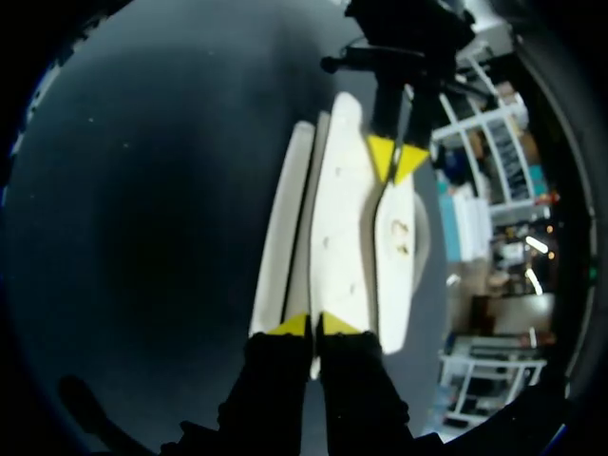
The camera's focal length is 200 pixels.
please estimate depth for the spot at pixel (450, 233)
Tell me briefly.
In camera coordinates, the spot at pixel (450, 233) has a depth of 1371 mm.
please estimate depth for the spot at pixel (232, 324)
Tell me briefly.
In camera coordinates, the spot at pixel (232, 324) has a depth of 121 mm.
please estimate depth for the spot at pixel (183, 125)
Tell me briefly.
In camera coordinates, the spot at pixel (183, 125) has a depth of 112 mm.
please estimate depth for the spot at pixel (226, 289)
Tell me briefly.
In camera coordinates, the spot at pixel (226, 289) has a depth of 123 mm.
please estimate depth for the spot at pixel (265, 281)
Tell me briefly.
In camera coordinates, the spot at pixel (265, 281) has a depth of 134 mm.
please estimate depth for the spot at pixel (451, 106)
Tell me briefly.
In camera coordinates, the spot at pixel (451, 106) has a depth of 2266 mm.
